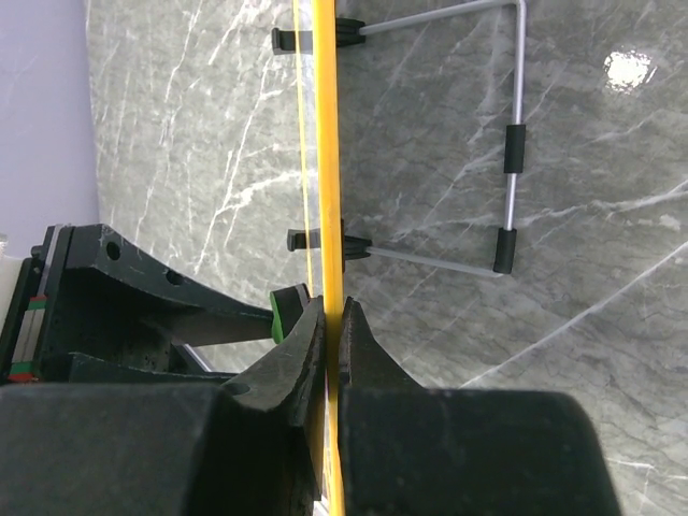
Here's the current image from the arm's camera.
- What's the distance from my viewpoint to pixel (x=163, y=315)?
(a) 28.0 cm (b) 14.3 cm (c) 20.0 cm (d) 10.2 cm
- c
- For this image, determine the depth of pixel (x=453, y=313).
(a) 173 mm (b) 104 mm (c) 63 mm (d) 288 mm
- d
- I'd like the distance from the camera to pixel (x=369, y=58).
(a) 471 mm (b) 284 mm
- b
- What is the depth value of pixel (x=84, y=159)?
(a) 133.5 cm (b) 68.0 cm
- b
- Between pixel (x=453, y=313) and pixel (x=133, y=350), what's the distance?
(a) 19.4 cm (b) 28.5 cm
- a
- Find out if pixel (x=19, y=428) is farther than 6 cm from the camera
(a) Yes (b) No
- b
